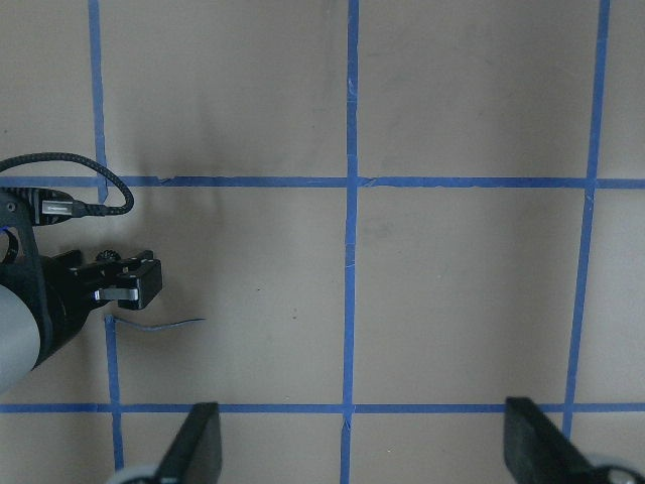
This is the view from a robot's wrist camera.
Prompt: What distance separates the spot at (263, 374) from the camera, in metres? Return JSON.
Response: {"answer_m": 0.493}

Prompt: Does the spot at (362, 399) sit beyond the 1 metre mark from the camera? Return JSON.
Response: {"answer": false}

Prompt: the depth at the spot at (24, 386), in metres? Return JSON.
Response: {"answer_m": 0.491}

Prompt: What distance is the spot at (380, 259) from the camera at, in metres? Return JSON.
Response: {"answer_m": 0.476}

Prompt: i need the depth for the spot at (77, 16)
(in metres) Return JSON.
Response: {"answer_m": 0.437}

